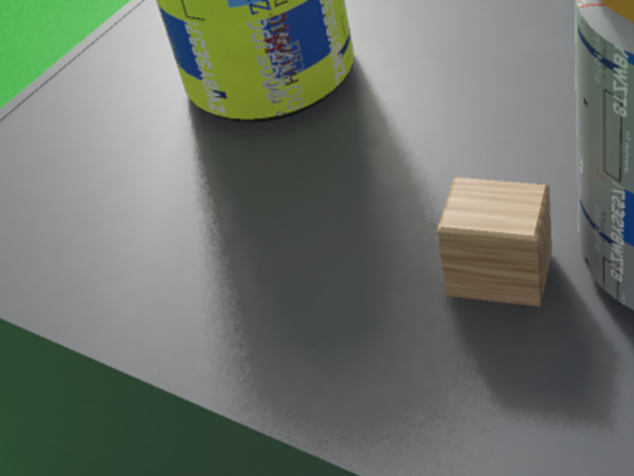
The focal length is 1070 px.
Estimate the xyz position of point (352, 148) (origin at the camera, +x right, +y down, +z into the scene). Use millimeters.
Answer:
(14, -35, 416)

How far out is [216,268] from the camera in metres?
0.383

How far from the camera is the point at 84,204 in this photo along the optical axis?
42.0 centimetres

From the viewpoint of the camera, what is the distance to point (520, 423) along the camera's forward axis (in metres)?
0.315

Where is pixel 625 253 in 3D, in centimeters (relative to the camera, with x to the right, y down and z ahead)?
(9.2, 0.5, 31.5)

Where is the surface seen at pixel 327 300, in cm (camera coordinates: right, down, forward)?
(0.4, 2.1, 36.3)

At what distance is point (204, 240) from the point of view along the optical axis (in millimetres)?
394

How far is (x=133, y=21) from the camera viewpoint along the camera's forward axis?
508 mm

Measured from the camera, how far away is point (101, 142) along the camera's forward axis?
446 millimetres

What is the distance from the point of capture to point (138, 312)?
1.228 feet

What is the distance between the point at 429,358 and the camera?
0.338 m

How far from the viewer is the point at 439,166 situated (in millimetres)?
400
